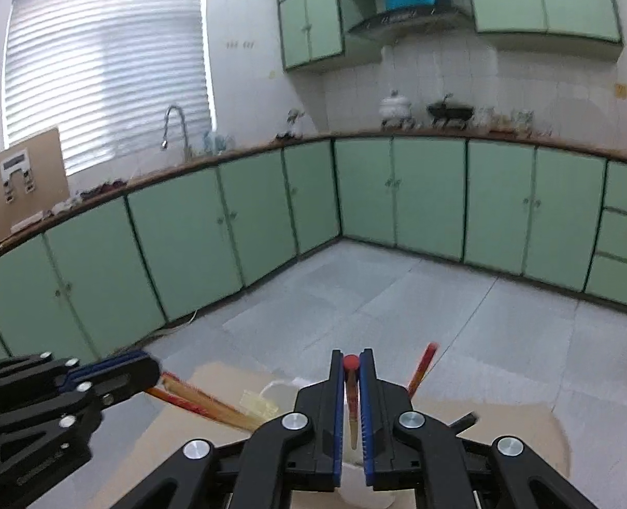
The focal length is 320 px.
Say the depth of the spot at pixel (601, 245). 1.052 m from the camera.
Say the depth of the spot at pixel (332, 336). 1.365 m from the camera.
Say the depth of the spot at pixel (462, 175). 1.528 m from the camera.
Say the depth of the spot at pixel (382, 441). 0.070 m from the camera.
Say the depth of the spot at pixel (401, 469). 0.060 m from the camera.
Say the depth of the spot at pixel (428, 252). 1.883 m from the camera.
